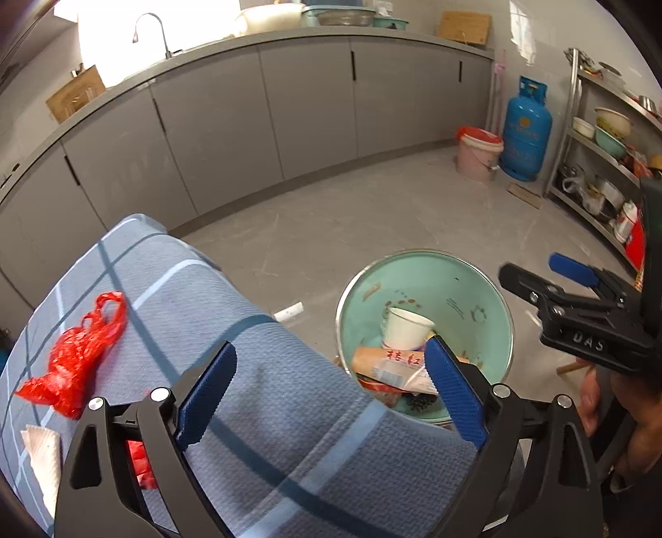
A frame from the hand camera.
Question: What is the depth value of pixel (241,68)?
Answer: 27.0 inches

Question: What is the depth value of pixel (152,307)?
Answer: 7.3 inches

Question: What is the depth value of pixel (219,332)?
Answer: 6.5 inches

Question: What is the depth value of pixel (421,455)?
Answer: 4.0 inches

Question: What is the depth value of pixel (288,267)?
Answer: 34.9 inches

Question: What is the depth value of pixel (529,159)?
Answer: 41.3 inches

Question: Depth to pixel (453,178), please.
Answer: 47.5 inches

